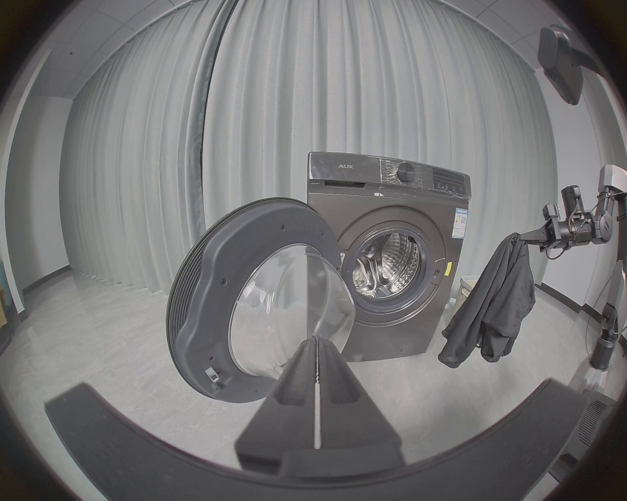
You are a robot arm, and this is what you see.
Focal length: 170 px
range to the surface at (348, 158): 460 mm.
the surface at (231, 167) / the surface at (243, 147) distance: 131 mm.
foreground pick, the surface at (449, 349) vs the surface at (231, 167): The surface at (449, 349).
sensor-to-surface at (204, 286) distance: 192 mm.
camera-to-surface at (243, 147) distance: 813 mm.
